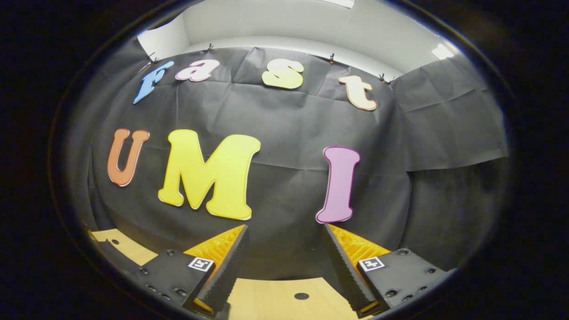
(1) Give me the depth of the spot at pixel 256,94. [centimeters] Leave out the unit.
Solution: 51
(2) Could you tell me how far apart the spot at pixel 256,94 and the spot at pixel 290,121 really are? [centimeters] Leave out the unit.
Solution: 19
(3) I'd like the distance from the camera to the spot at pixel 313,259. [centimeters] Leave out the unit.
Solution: 42
